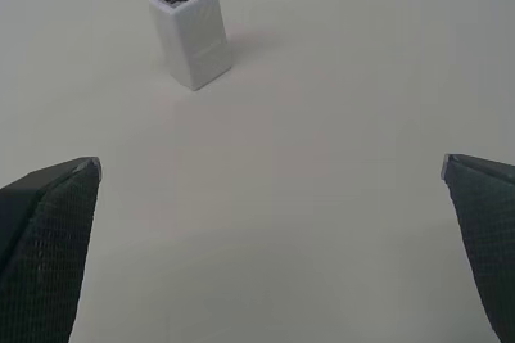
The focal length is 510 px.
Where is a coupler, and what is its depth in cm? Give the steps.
Pixel: (190, 31)
Edge pixels: (161, 42), (224, 25)
Apparent size = √((224 − 161)² + (42 − 25)²) = 65 px
Real size ≈ 2.5 cm
Depth = focal length × real size ÷ apparent size = 510 × 2.5 ÷ 65 = 19.6 cm
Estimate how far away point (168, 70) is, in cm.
20.9
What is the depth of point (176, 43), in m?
0.18
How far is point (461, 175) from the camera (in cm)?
9.4
